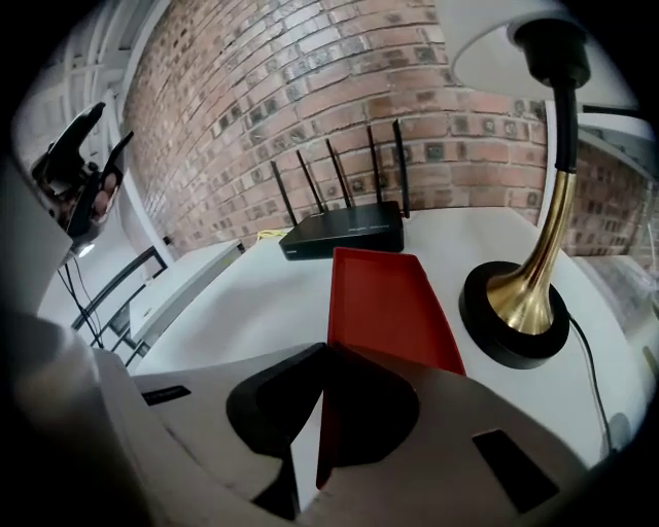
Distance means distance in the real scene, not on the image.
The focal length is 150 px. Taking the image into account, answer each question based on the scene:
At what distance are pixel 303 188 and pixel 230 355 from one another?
1.571ft

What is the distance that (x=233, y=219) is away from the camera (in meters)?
0.663

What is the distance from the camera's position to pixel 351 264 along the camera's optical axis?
0.178m

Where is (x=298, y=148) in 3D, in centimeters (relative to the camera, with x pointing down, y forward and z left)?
(-34.5, 39.5, 9.3)

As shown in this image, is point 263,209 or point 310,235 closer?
point 310,235

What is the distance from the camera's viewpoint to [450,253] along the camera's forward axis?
0.727 feet

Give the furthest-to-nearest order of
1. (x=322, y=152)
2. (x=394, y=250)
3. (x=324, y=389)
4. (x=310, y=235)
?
(x=322, y=152) → (x=310, y=235) → (x=394, y=250) → (x=324, y=389)

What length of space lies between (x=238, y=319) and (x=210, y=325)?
0.235ft

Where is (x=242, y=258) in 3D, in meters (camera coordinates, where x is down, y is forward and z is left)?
(-0.019, 0.468, 0.283)

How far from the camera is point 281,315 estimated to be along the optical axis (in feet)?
0.737

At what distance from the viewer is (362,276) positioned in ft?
0.554

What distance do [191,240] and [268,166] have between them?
3.267 ft

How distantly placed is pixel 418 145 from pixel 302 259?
0.399 m

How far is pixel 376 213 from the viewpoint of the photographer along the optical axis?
0.319 metres

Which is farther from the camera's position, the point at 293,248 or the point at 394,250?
the point at 293,248

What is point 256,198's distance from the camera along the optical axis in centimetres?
54.8

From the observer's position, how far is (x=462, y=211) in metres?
0.320

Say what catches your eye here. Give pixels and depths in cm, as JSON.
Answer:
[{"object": "red tray", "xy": [382, 309], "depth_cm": 14.5}]
